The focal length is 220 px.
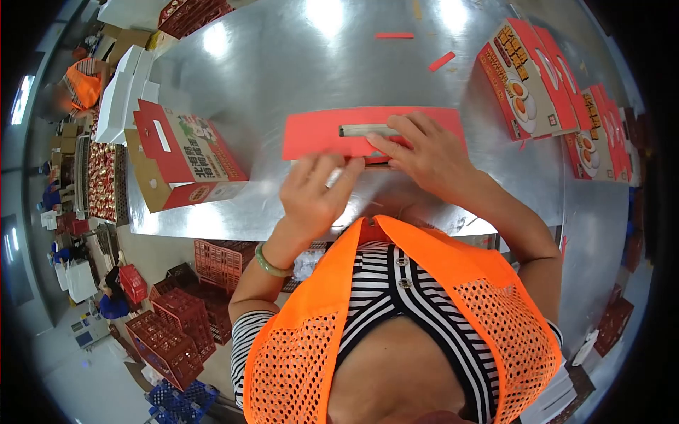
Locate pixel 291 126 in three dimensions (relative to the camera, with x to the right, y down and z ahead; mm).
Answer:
(-57, -133, 327)

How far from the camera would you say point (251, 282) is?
33.0 centimetres

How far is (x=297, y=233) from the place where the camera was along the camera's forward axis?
0.286m

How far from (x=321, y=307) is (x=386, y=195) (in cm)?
38.5

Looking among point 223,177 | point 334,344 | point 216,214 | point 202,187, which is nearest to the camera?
point 334,344

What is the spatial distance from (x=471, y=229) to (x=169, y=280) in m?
1.914

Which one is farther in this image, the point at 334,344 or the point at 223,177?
the point at 223,177

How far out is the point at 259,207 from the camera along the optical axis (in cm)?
59.5

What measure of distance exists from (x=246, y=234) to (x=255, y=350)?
0.463 meters

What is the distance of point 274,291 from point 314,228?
14.6 cm

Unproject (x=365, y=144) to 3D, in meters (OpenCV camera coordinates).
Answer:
(0.056, -0.094, 0.304)

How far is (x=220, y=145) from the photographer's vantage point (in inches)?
22.36

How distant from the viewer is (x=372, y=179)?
53.2 centimetres

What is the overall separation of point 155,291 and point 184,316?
1.976 ft

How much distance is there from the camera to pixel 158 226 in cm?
69.0

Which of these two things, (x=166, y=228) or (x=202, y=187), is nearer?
(x=202, y=187)

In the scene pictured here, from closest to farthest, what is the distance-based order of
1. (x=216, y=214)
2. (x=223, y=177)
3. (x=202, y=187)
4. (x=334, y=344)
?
1. (x=334, y=344)
2. (x=202, y=187)
3. (x=223, y=177)
4. (x=216, y=214)

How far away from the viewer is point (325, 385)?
141 millimetres

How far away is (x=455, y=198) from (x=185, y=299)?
4.632ft

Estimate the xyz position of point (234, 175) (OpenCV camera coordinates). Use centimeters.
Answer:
(-24.5, -9.0, 53.9)

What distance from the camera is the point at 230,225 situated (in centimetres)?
61.9

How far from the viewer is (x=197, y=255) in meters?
1.298
